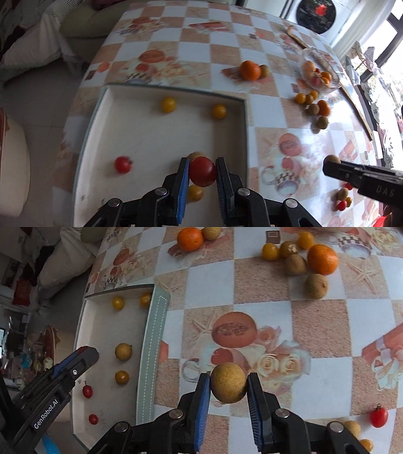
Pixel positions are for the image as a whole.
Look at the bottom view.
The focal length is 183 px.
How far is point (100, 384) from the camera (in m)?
0.256
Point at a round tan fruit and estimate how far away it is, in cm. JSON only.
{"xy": [228, 382], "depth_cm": 10.4}
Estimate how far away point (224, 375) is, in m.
0.106
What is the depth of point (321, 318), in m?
0.177
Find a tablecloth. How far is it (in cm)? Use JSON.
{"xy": [321, 323], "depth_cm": 17.6}
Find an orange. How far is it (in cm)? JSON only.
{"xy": [190, 239], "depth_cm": 22.4}
